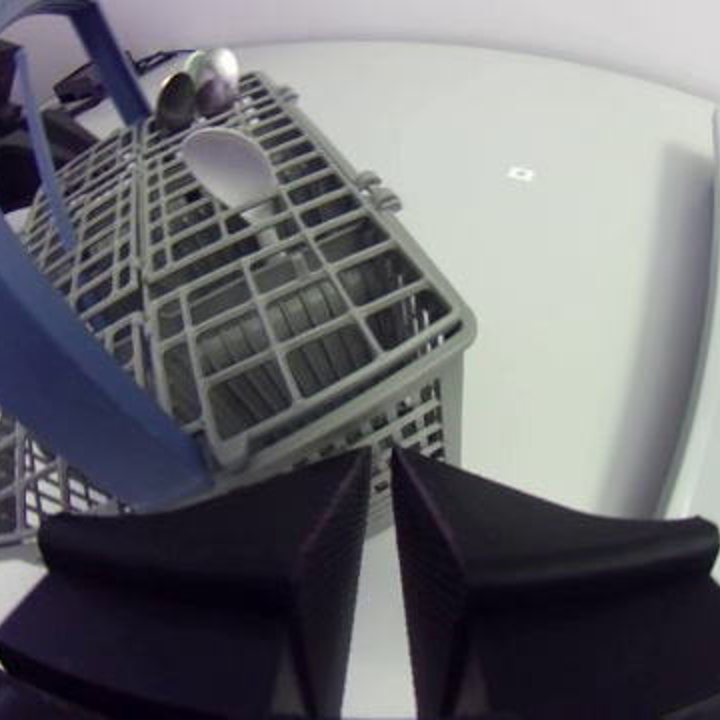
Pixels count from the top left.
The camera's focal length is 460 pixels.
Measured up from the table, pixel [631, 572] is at 148 mm.
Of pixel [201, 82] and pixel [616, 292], pixel [201, 82] is higher.
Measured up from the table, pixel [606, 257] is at 0 mm.
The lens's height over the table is 199 mm.
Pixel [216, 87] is 130 mm above the table.
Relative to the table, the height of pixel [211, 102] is 124 mm.
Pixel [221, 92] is 127 mm above the table.
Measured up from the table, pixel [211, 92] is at 128 mm.
